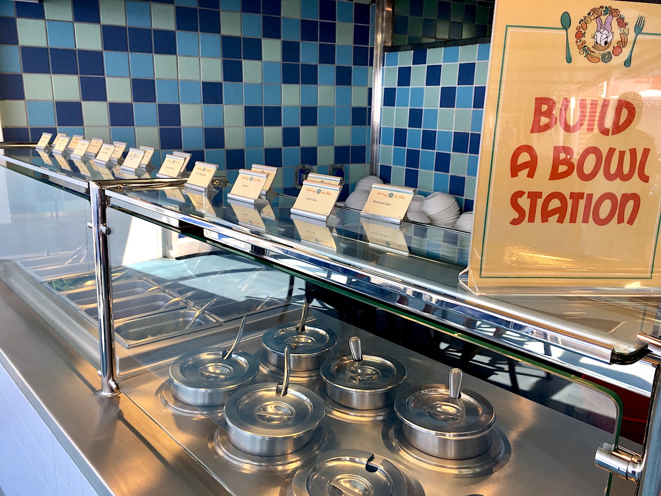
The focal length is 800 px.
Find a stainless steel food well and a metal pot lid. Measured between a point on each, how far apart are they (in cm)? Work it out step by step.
Stainless steel food well: at (362, 379), depth ≈ 175.1 cm
Metal pot lid: at (445, 411), depth ≈ 159.8 cm
Gap across the image ≈ 16.3 cm
Depth gap = 175.1 − 159.8 = 15.3 cm
Total distance = √(gap across the image² + depth gap²) = √(16.3² + 15.3²) = 22.4 cm
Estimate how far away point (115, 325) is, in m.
2.072
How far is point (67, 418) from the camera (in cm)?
200.2
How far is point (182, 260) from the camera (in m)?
2.066
